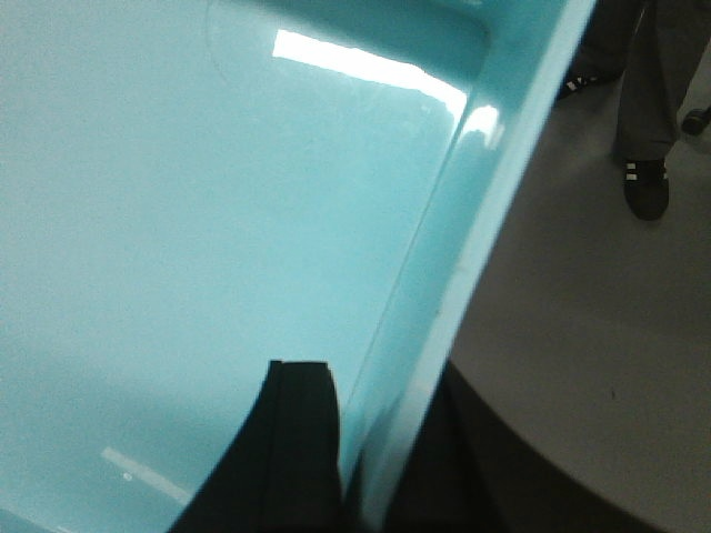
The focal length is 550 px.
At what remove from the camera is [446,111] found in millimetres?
190

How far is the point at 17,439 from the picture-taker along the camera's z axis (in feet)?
0.64

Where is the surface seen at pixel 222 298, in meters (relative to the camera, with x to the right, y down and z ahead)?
(-0.046, 0.017, 0.192)

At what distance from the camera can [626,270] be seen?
1.27 m

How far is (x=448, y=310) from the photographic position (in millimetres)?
101

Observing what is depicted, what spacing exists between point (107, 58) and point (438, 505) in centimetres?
18.6

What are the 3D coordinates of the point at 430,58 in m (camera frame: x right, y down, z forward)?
(0.026, -0.065, 0.189)

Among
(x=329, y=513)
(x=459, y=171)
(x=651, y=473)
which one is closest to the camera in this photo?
(x=329, y=513)

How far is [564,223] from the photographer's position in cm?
128.7

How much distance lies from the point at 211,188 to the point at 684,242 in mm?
1368

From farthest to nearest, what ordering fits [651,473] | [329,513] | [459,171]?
[651,473], [459,171], [329,513]

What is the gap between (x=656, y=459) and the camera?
122.3 cm

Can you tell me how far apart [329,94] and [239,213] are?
52 mm

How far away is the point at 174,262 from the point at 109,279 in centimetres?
2.4

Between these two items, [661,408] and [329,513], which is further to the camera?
[661,408]

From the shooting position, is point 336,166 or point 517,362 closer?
point 336,166

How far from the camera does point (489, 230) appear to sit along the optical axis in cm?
10.4

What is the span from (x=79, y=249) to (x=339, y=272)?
9.3 cm

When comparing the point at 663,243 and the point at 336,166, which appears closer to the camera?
the point at 336,166

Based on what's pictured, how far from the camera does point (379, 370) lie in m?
0.15

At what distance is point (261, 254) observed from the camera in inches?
7.57

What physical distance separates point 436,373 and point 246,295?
0.369 feet

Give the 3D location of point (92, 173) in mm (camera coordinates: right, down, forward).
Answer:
(-93, -26, 196)
